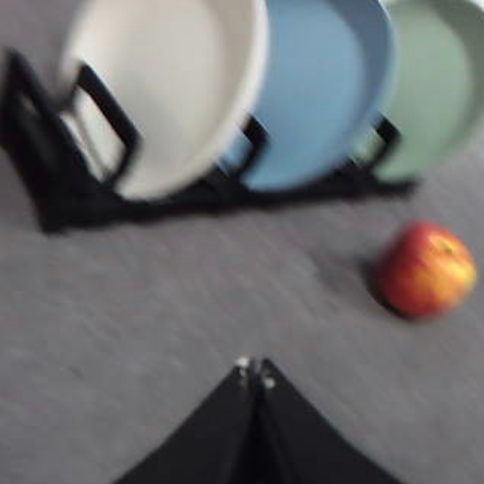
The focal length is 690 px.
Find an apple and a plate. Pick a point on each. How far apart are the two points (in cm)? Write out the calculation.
Apple: pixel (429, 271), depth ≈ 53.3 cm
Plate: pixel (173, 34), depth ≈ 53.3 cm
Offset in the image plane ≈ 26.7 cm
Depth offset = 53.3 - 53.3 = 0.0 cm
Total distance = √(offset in the image plane² + depth offset²) = √(26.7² + 0.0²) = 26.7 cm
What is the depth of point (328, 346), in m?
0.506
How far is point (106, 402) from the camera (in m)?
0.400
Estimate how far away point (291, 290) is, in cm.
54.0
